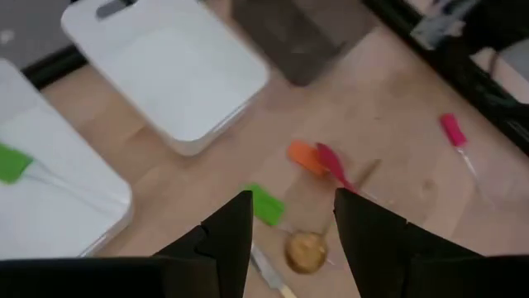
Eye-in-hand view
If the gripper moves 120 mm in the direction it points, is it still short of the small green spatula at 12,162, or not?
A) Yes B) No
A
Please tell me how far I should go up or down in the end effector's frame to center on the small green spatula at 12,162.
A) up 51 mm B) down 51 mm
B
